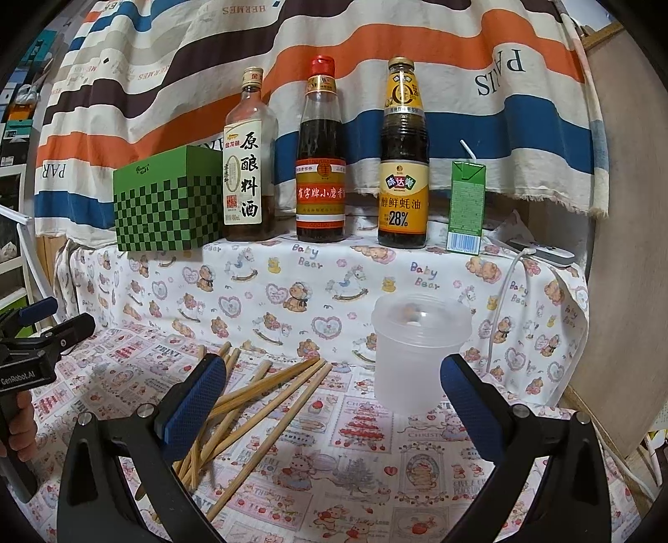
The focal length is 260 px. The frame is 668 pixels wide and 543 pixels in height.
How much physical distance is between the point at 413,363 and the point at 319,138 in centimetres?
26.3

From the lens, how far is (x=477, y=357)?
0.930ft

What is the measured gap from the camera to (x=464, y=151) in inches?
10.96

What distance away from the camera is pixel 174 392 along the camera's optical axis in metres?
0.068

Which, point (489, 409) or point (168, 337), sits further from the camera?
point (168, 337)

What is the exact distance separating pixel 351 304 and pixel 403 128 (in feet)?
0.688

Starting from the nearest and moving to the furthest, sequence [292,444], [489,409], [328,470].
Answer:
[489,409] → [328,470] → [292,444]

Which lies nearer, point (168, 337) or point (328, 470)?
point (328, 470)

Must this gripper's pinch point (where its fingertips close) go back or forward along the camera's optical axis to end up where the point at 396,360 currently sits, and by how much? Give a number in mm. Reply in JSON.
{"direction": "forward", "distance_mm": 77}

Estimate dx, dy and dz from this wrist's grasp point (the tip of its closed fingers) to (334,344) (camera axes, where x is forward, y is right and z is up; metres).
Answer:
(0.182, -0.001, -0.041)

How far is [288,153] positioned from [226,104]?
17.9 centimetres

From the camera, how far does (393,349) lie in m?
0.204

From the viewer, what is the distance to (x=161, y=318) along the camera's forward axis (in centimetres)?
34.5

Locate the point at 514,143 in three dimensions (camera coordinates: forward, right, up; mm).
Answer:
(194, 193, 149)

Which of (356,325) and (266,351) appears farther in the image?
(266,351)

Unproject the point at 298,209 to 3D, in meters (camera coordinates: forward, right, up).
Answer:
(0.304, -0.045, 0.089)

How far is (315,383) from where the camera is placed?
26.7 cm

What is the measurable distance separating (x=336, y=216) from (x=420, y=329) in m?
0.172

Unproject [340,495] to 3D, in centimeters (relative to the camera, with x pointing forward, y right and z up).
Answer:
(13.8, 0.4, -15.5)

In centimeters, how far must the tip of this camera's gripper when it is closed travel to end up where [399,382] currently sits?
11.6

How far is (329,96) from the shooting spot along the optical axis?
0.259 m

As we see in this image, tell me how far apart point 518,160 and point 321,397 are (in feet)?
1.080

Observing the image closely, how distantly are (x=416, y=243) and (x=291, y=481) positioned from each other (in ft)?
0.870

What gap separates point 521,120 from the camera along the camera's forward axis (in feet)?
0.571

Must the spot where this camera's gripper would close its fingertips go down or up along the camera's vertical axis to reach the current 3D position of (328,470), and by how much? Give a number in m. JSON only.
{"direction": "down", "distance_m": 0.112}

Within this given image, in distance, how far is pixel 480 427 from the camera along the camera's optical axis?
6.4cm

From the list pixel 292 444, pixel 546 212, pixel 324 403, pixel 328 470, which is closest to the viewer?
pixel 328 470
